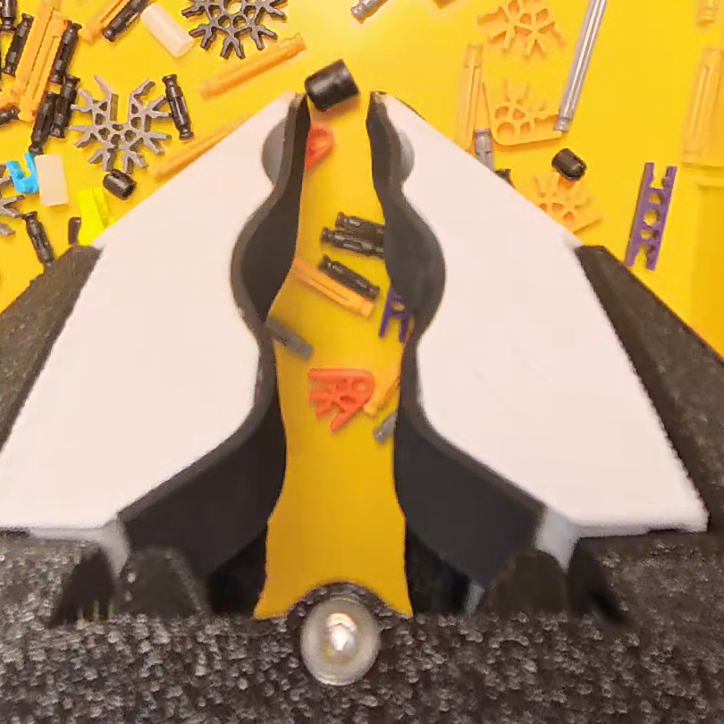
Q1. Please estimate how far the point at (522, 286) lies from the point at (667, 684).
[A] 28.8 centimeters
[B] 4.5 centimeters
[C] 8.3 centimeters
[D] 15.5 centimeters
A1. [B]

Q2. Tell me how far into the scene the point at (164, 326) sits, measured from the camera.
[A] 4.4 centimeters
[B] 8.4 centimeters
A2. [B]

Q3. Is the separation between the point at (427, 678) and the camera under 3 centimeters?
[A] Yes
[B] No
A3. [B]

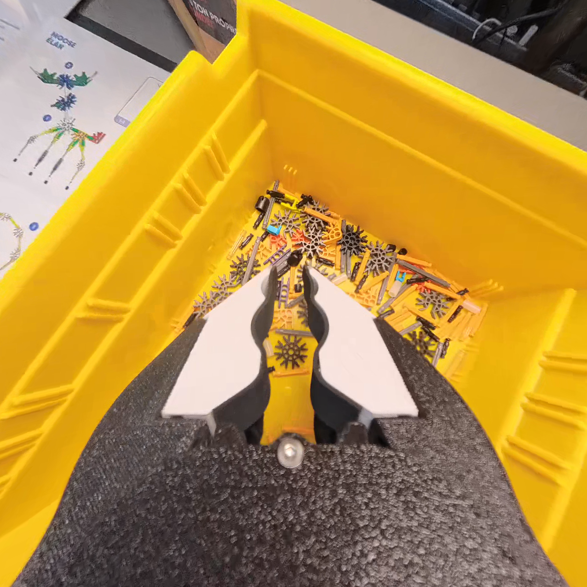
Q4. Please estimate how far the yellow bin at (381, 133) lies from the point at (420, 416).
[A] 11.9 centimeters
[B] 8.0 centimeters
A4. [A]

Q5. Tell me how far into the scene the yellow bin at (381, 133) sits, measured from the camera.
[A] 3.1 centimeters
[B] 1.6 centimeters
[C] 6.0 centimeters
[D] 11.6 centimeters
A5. [D]

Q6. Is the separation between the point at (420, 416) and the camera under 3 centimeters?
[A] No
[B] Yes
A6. [A]

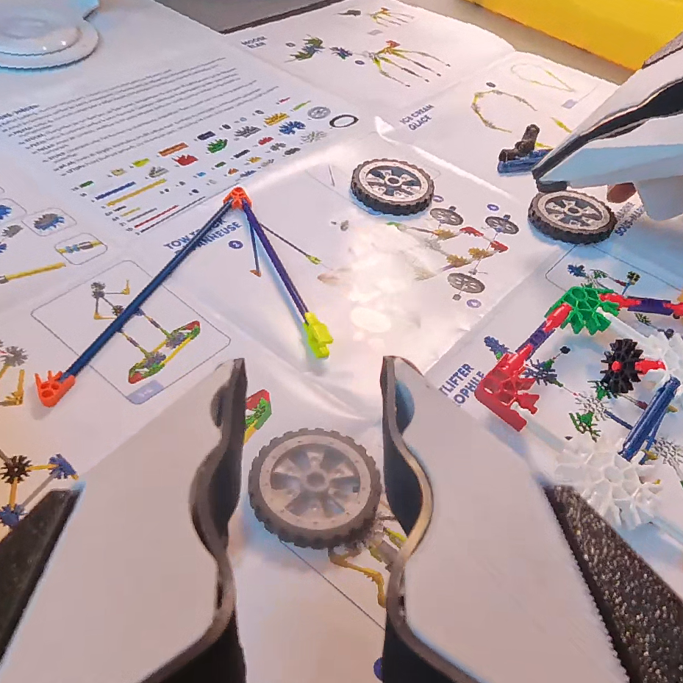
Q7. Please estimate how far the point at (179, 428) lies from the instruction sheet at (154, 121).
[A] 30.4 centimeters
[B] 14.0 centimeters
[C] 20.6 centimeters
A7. [A]

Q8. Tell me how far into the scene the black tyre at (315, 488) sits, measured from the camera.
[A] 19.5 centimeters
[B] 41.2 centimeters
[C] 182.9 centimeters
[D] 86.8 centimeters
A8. [A]

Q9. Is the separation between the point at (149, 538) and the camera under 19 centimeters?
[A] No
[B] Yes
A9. [B]

